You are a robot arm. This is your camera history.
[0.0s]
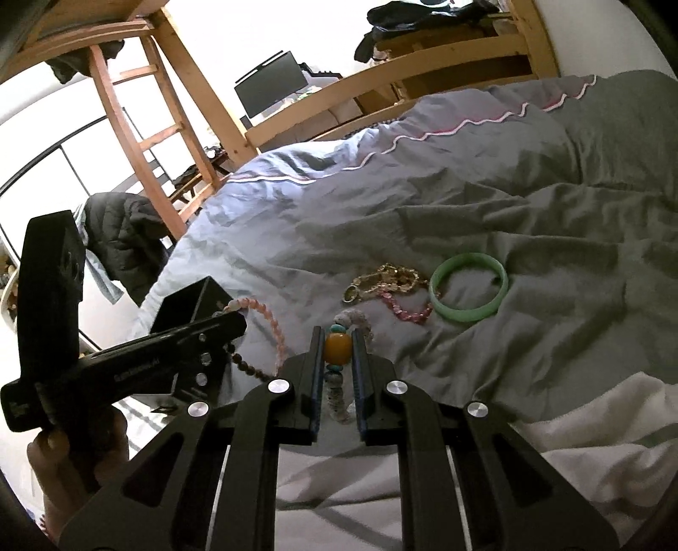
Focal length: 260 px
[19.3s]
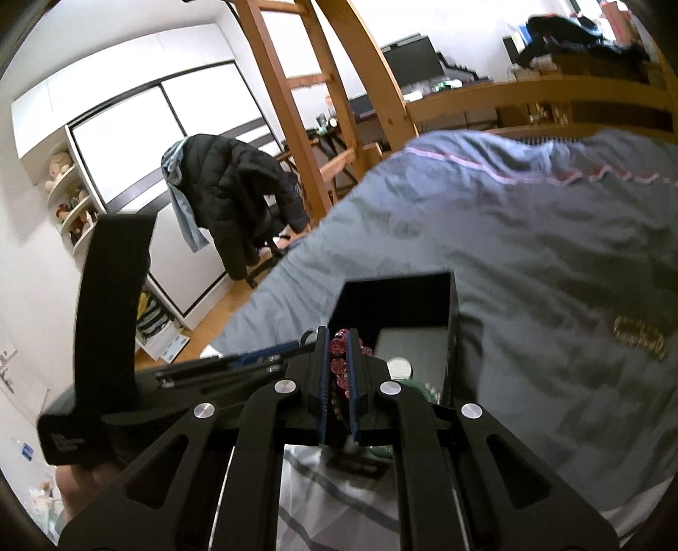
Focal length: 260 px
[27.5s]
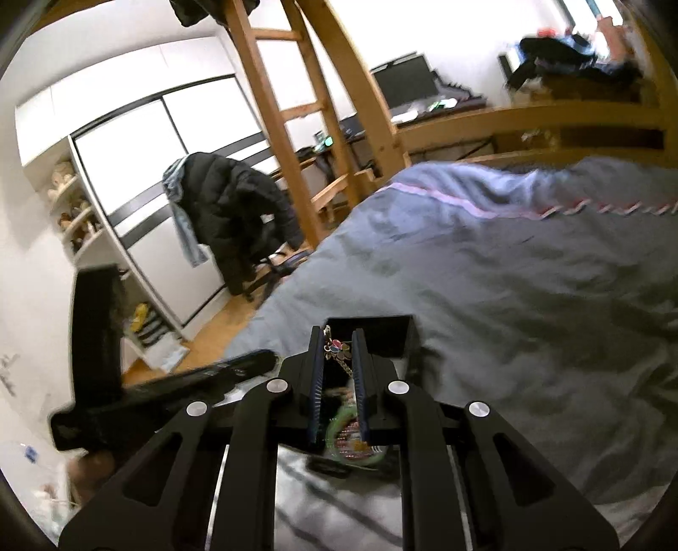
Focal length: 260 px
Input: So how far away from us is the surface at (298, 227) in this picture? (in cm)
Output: 154.6 centimeters, roughly.
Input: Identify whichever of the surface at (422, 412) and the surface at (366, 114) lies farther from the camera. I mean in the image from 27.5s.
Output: I think the surface at (366, 114).
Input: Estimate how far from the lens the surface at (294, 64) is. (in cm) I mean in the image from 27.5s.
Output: 184.5 centimeters from the camera.
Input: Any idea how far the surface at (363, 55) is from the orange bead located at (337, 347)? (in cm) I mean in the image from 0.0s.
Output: That's roughly 109.9 centimeters.
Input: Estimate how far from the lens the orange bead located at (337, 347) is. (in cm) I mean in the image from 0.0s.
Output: Around 10.8 centimeters.
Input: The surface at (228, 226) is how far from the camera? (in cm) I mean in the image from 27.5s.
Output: The depth is 127.9 centimeters.
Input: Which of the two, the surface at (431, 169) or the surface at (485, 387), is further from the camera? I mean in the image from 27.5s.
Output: I think the surface at (431, 169).
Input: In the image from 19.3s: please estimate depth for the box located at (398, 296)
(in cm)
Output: The depth is 27.2 centimeters.
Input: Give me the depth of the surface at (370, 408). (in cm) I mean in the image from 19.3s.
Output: Maybe 7.0 centimeters.
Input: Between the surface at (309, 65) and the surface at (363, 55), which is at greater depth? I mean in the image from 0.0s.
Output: The surface at (309, 65) is more distant.
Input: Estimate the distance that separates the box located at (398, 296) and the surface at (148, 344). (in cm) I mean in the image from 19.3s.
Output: roughly 210.9 centimeters
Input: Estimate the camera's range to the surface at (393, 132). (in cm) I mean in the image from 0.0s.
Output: Close to 46.1 centimeters.
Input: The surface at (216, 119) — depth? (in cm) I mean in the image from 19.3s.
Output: 189.0 centimeters.
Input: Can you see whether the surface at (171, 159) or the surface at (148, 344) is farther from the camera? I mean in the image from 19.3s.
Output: I think the surface at (148, 344).
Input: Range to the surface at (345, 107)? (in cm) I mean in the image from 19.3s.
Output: 70.4 centimeters.
